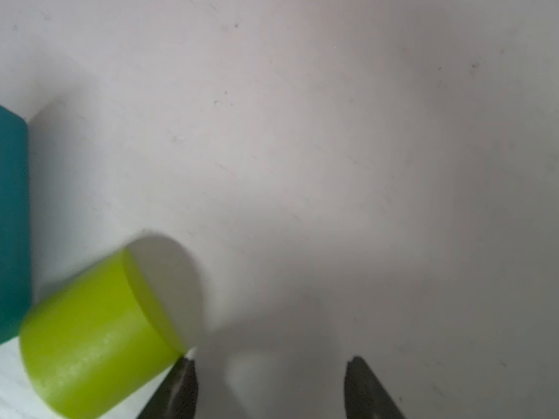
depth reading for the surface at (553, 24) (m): 0.129
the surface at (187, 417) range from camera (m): 0.087
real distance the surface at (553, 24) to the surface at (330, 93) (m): 0.098
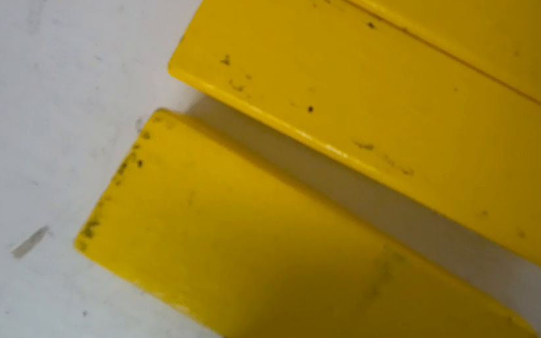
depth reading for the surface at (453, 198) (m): 0.087
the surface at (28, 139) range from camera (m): 0.118
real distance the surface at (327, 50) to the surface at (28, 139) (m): 0.070
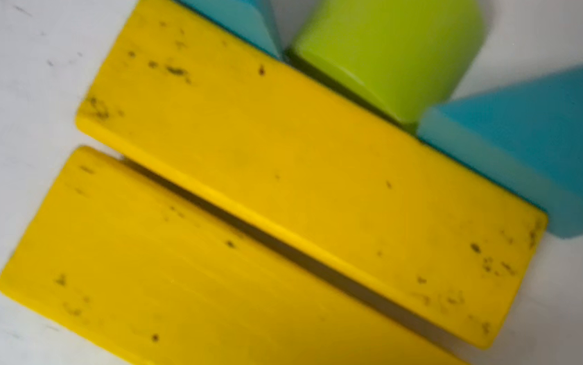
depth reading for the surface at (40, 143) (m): 0.121
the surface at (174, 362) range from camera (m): 0.094
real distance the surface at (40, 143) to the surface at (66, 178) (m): 0.022
